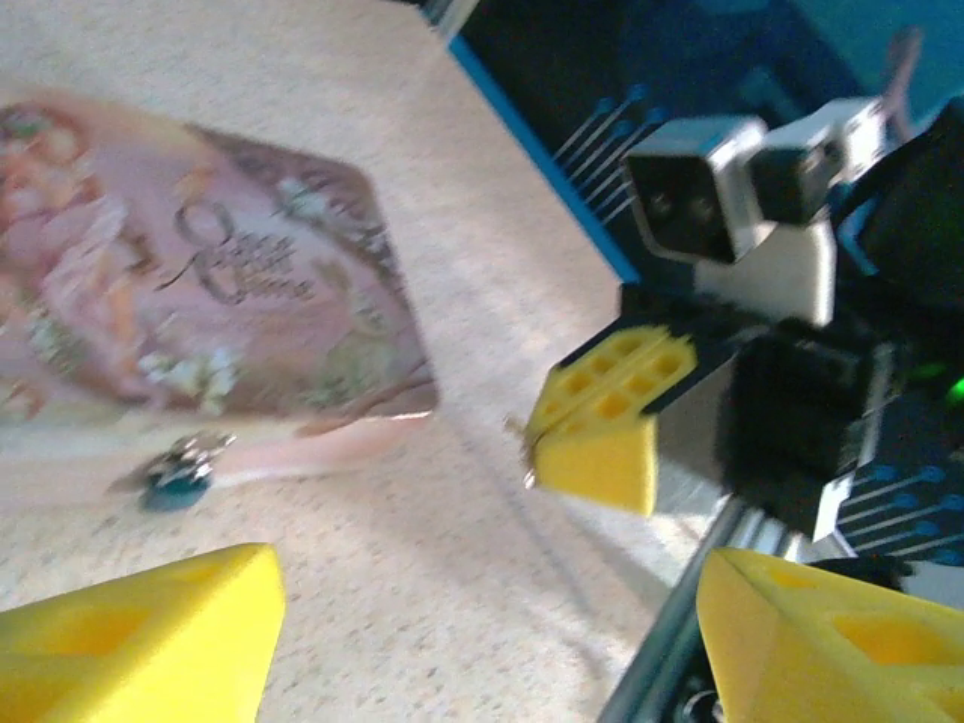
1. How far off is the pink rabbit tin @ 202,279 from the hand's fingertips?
Something like 23.0 cm.
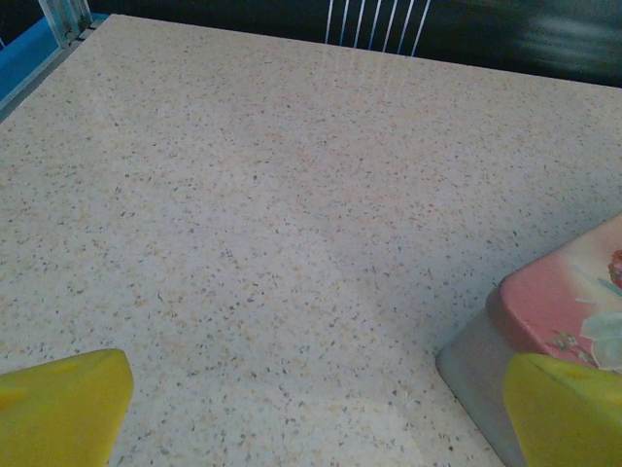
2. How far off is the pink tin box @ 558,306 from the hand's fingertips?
Something like 12.1 cm.
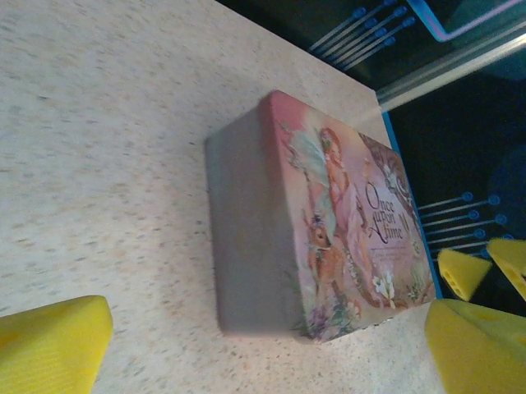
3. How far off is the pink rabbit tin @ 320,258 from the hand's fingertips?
Something like 13.0 cm.
